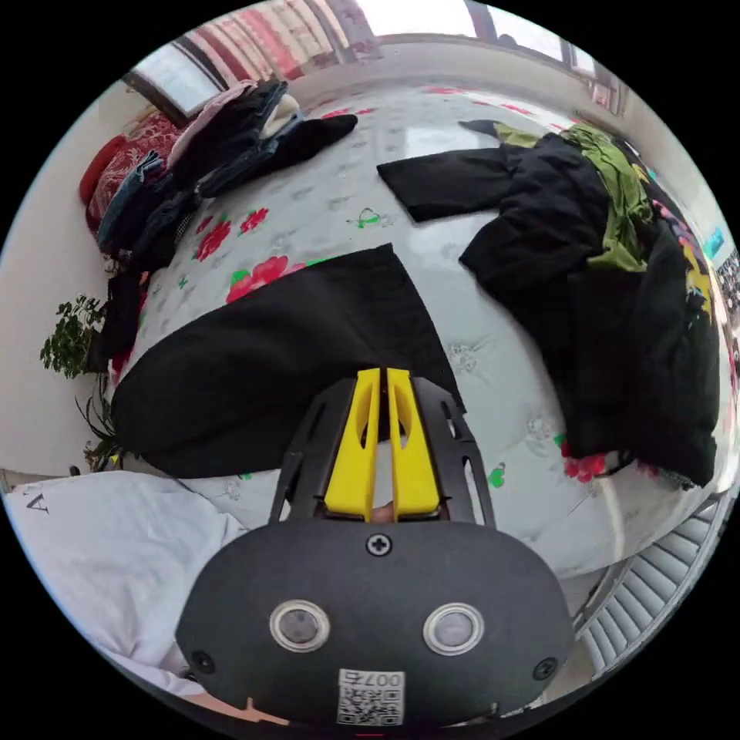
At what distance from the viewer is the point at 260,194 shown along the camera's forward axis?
475 mm

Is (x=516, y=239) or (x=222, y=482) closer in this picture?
(x=516, y=239)

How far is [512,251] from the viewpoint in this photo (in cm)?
22.4

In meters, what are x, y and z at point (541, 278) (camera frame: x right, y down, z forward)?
(0.204, -0.117, 0.193)

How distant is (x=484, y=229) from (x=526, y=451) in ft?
1.063

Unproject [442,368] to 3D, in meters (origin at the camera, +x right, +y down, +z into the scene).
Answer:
(0.092, -0.012, 0.262)

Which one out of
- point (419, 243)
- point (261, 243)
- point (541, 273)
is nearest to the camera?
point (541, 273)

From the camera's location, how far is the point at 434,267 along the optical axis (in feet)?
0.946

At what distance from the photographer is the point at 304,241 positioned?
0.367 m

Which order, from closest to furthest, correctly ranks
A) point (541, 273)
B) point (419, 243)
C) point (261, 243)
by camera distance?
1. point (541, 273)
2. point (419, 243)
3. point (261, 243)

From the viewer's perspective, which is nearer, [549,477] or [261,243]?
[549,477]

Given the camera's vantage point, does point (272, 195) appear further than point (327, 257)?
Yes

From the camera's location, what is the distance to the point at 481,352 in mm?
253

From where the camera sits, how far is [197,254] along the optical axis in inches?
19.98

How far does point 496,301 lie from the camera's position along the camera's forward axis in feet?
0.842

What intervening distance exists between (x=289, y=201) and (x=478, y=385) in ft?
1.934

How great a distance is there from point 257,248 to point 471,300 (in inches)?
18.23

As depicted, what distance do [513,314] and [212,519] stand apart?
0.604 metres

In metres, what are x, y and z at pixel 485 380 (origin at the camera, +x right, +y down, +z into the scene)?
(0.143, 0.004, 0.247)

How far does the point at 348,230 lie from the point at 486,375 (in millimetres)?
338

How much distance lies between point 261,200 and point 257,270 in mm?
318

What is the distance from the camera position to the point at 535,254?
201 mm

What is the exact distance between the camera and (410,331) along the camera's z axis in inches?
10.98
